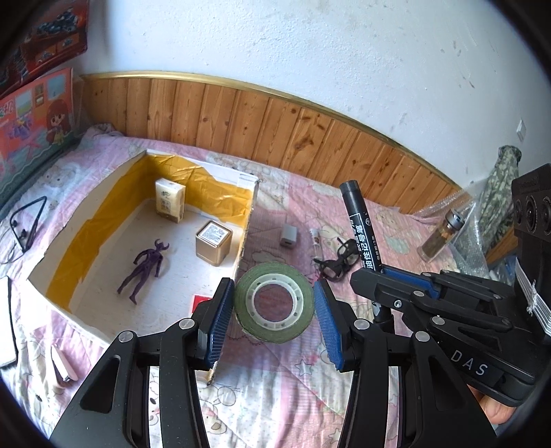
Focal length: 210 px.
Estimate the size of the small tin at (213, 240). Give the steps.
Physical span ≈ 6.6 cm
Edge pixels: (202, 259), (222, 225)
Span in pixels = √((222 - 202)² + (259 - 225)²) = 39 px
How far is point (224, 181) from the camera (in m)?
0.355
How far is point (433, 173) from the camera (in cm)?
60.3
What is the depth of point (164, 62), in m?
0.408
